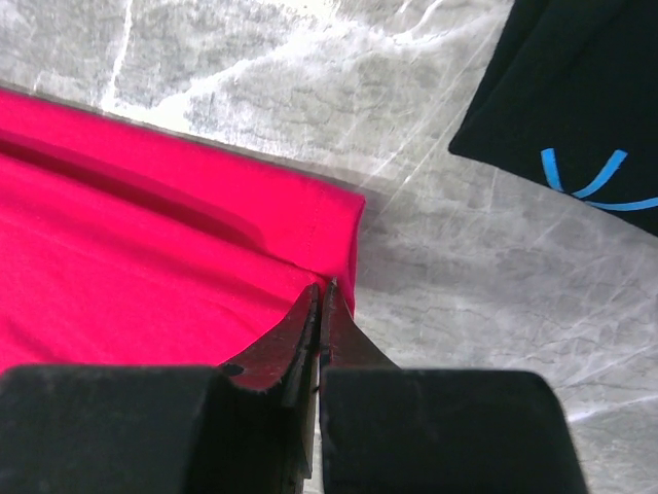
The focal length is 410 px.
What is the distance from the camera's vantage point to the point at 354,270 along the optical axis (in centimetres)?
16.7

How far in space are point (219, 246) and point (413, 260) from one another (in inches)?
3.31

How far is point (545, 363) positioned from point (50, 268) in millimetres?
251

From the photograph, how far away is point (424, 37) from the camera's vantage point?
13.2cm

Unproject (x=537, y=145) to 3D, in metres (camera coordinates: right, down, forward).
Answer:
(0.061, -0.030, 0.123)

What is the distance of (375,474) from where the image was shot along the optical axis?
0.094ft

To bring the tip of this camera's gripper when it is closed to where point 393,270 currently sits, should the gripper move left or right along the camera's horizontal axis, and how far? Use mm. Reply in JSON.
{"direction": "right", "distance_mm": 29}

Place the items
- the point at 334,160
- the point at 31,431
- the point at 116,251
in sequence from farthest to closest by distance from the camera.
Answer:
1. the point at 116,251
2. the point at 334,160
3. the point at 31,431

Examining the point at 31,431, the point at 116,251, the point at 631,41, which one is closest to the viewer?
the point at 31,431

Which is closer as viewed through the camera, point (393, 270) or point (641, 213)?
point (641, 213)

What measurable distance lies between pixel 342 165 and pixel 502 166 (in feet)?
0.189

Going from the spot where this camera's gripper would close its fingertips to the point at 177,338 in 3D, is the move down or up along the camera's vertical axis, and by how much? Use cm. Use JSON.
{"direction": "down", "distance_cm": 3.0}

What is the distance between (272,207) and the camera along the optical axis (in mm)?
165

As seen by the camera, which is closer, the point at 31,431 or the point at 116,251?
the point at 31,431

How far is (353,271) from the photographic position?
6.55 inches

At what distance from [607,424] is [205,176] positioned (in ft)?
0.692

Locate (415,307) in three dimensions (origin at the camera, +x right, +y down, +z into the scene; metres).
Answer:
(0.035, 0.027, 0.178)

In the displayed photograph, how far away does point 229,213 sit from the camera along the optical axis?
0.171 metres

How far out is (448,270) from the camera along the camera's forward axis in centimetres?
16.7

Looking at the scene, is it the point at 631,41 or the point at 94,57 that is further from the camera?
the point at 94,57

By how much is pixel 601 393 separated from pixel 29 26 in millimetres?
285

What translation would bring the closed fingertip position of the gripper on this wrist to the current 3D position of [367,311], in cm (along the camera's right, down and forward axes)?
(1.9, 1.2, 3.4)

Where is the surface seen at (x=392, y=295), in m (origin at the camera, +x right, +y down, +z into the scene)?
(0.024, 0.022, 0.178)

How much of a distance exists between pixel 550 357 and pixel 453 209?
81 millimetres

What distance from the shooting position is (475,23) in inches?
5.01

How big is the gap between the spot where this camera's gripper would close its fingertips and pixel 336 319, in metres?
0.042

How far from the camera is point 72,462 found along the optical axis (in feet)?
0.096
